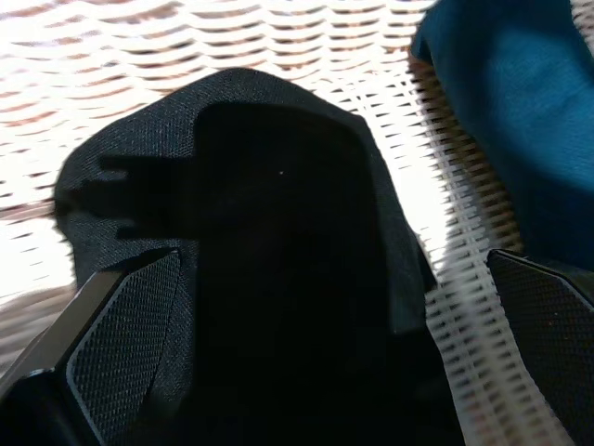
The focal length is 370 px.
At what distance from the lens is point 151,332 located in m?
0.091

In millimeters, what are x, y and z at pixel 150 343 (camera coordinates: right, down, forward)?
(-36, 29, 90)

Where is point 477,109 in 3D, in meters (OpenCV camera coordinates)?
(0.064, -0.041, 0.126)

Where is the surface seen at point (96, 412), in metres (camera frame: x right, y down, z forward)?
(-0.038, 0.036, 0.069)

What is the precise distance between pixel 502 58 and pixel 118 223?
134 mm

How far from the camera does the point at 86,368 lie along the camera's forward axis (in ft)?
0.218

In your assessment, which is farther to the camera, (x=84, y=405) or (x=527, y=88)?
(x=527, y=88)

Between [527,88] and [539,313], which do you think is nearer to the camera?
[539,313]

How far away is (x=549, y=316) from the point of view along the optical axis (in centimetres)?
8.1

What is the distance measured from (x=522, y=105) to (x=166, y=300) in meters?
0.128

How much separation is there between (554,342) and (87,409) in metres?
0.097

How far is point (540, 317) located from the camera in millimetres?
84

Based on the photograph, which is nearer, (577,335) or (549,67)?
(577,335)

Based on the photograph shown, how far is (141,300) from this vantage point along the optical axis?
87 millimetres

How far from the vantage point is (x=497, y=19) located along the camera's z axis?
4.65 inches

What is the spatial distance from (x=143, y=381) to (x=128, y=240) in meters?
0.042

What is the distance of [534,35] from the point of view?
0.118 m

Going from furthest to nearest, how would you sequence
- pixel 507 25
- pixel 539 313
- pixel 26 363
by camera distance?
pixel 507 25
pixel 539 313
pixel 26 363

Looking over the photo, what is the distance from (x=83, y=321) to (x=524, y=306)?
0.101m

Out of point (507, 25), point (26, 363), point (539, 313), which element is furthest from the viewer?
point (507, 25)

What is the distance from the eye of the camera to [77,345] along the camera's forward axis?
6.4cm

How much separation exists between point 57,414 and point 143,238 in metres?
0.056

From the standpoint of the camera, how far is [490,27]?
119 millimetres
